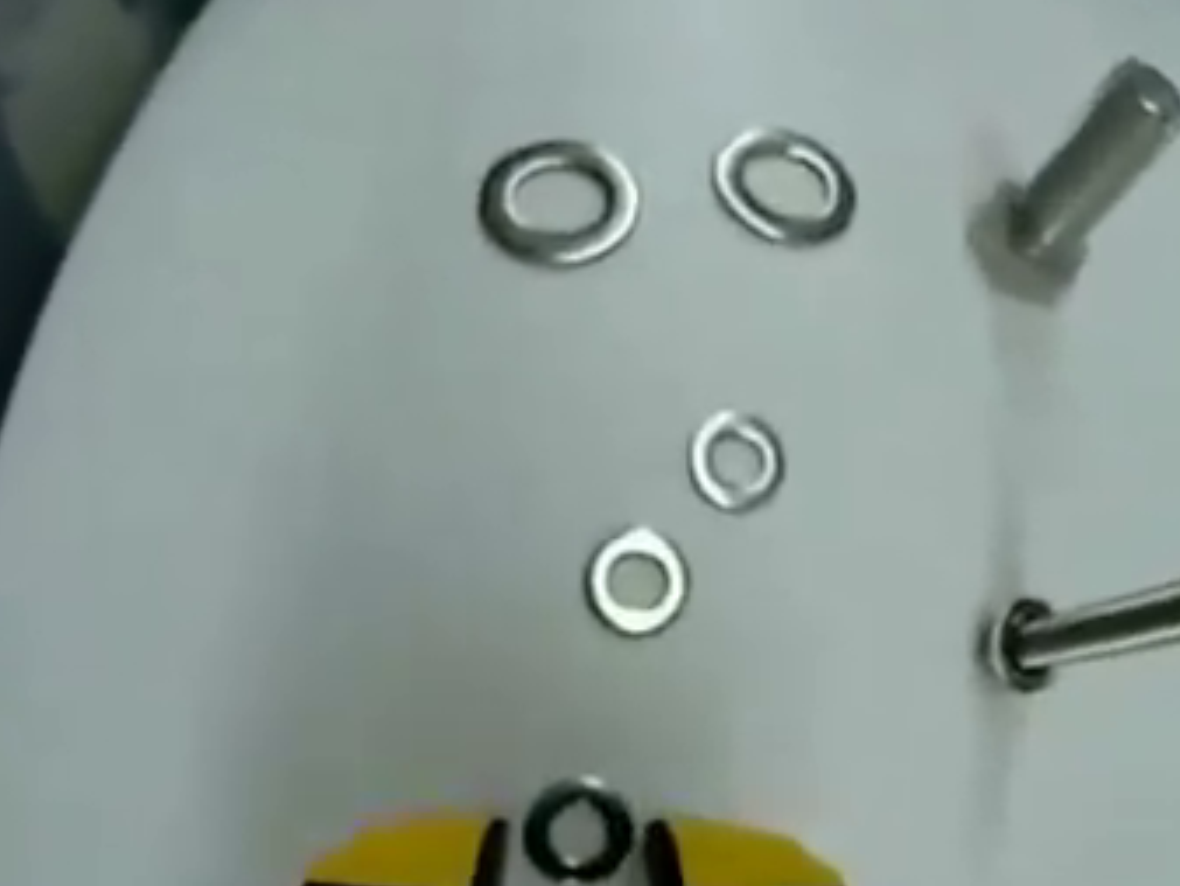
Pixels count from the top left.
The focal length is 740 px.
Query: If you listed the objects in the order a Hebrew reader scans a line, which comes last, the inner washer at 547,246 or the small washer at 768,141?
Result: The inner washer
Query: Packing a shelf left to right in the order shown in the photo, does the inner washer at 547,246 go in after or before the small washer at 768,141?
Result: Before
